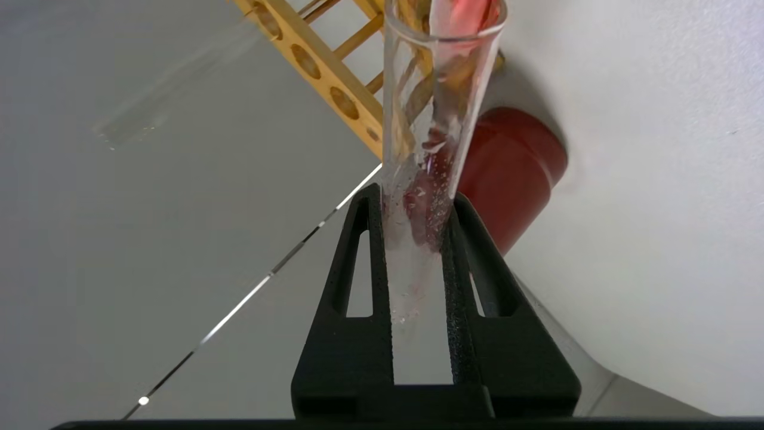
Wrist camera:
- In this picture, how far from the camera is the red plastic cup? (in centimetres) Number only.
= 23.2
